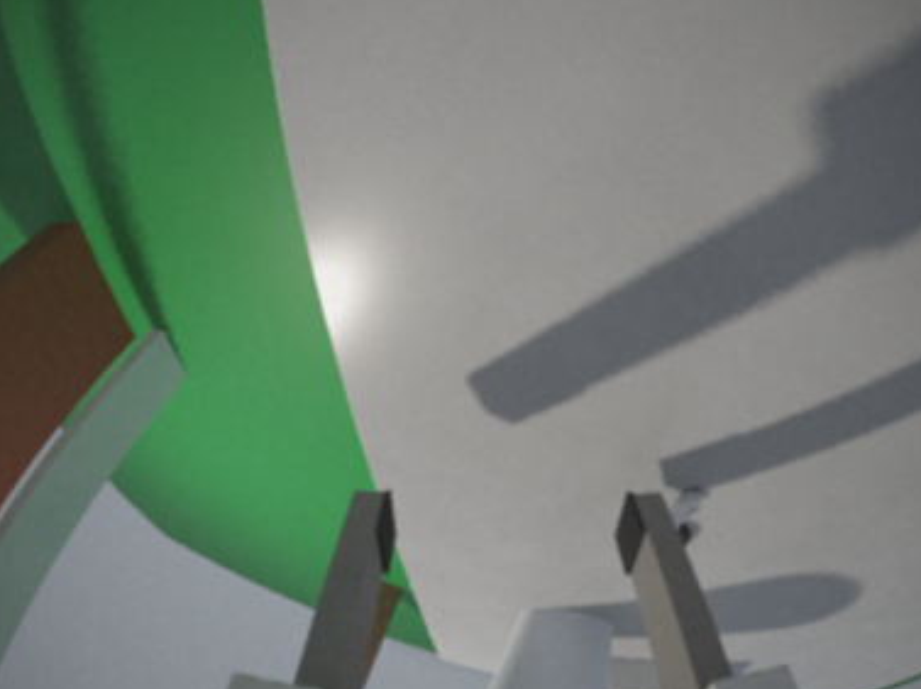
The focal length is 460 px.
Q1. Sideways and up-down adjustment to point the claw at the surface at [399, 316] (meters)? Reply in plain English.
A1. 0.030 m to the left and 0.058 m up.

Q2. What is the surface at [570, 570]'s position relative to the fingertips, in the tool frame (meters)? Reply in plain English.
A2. The fingertips need to go 0.034 m to the right, 0.072 m down and 0.037 m forward.

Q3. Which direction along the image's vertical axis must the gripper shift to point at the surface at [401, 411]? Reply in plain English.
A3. Shift up.

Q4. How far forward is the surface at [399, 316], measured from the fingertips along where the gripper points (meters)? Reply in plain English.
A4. That'd be 0.010 m.

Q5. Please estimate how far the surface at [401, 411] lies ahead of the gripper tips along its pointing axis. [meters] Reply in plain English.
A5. Roughly 0.024 m ahead of the tips.

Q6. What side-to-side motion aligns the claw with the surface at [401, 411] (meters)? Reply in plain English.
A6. 0.034 m to the left, more or less.

